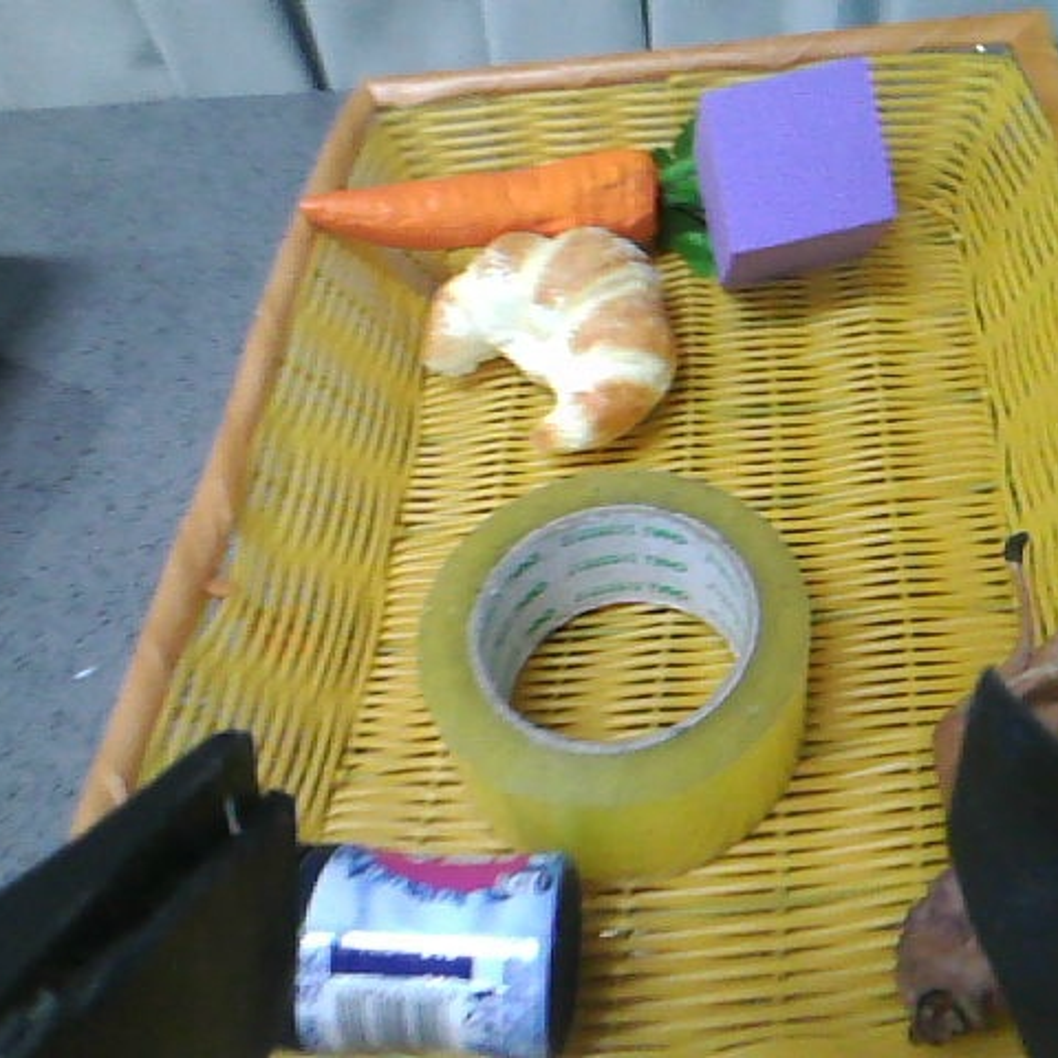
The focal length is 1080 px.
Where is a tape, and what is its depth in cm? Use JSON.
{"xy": [651, 805], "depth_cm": 27.0}
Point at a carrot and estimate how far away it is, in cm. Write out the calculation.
Pixel: (602, 188)
Edge pixels: (300, 206), (659, 194)
Size in the image = √((659 - 300)² + (206 - 194)²) = 359 px
Physical size ≈ 13.9 cm
Depth = focal length · physical size / size in the image = 1080 · 13.9 / 359 = 41.8 cm
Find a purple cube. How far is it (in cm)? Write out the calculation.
Pixel: (792, 155)
Edge pixels: (774, 76), (814, 268)
Size in the image = √((814 - 774)² + (268 - 76)²) = 196 px
Physical size ≈ 7.1 cm
Depth = focal length · physical size / size in the image = 1080 · 7.1 / 196 = 39.1 cm
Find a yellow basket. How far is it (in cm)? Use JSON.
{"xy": [931, 397], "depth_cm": 39.9}
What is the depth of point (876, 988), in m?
0.276
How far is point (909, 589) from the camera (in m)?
0.352
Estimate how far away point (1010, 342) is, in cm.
38.8
